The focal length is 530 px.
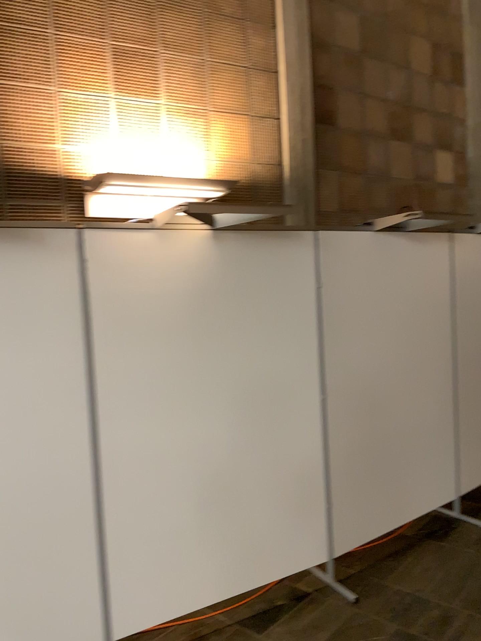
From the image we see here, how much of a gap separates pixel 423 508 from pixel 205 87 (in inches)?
115

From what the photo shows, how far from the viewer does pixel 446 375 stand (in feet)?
11.9

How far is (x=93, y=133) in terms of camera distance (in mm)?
2492

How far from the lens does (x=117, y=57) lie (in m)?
2.55

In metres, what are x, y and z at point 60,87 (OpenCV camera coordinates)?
(-0.81, -1.02, 2.41)

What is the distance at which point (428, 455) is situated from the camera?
11.5 feet

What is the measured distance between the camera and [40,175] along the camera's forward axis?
7.79 feet

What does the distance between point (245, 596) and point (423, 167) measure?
120 inches

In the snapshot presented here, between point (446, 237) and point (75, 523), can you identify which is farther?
point (446, 237)

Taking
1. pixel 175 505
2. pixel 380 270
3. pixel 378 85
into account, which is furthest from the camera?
pixel 378 85

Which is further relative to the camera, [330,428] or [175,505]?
[330,428]

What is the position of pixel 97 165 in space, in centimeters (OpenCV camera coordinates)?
(-66, -70, 250)

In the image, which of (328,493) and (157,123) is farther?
(328,493)

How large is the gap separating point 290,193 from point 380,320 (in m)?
0.93

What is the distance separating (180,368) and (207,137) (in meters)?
1.23

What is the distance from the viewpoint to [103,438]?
2295 mm

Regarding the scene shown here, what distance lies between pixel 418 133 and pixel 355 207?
2.97 ft

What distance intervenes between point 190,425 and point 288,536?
0.86m

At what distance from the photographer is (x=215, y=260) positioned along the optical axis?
256 centimetres

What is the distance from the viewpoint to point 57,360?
219cm

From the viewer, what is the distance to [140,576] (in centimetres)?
240

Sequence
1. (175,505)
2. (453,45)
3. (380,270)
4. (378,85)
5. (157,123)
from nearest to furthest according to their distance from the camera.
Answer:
(175,505) → (157,123) → (380,270) → (378,85) → (453,45)

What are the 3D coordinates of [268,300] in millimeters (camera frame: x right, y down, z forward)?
(146, -66, 2707)
